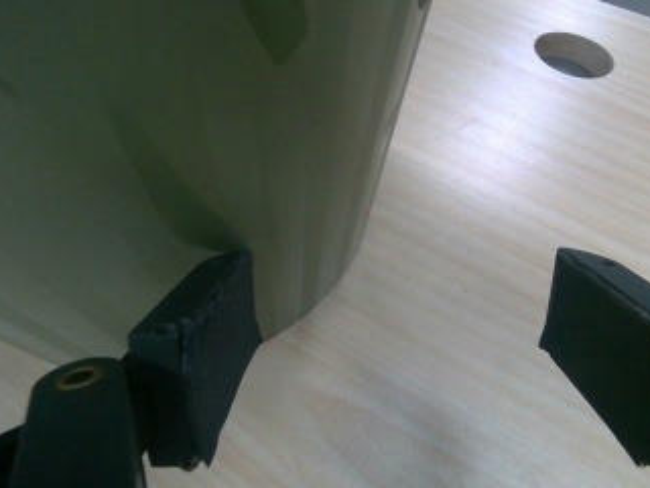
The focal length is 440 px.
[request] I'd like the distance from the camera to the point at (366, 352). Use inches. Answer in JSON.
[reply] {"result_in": 6.2}
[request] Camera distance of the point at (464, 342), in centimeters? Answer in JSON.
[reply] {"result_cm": 15.9}
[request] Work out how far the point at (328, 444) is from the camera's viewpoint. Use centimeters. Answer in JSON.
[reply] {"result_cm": 14.0}
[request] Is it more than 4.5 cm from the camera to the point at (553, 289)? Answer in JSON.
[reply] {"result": true}
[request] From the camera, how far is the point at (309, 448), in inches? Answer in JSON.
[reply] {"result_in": 5.5}
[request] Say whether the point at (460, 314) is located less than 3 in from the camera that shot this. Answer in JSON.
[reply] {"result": false}
